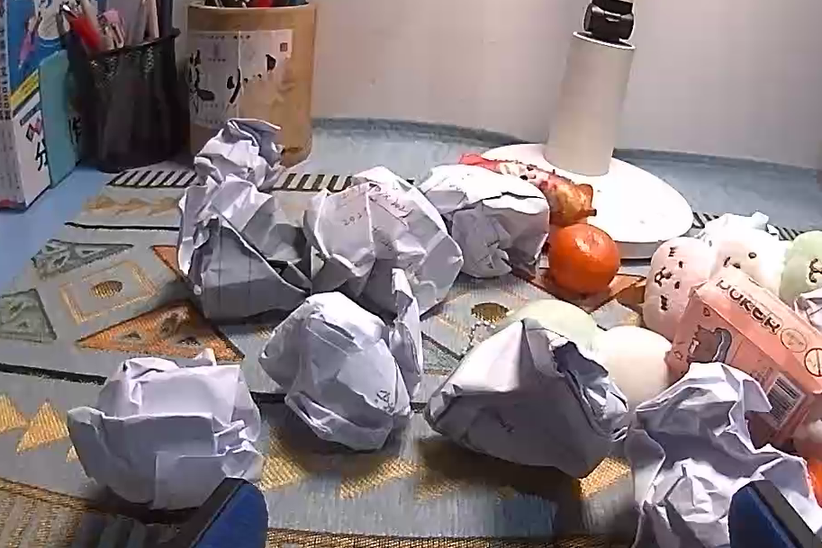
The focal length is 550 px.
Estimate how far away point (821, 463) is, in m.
0.163
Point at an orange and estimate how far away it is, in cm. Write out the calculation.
Position in the image: (582, 253)
Endpoints: (584, 222), (584, 294)
Size in the image = 294 − 222 = 72 px
Real size ≈ 3.8 cm
Distance = focal length × real size ÷ size in the image = 550 × 3.8 ÷ 72 = 29.0 cm
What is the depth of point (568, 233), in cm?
28.1
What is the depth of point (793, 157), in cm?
47.8
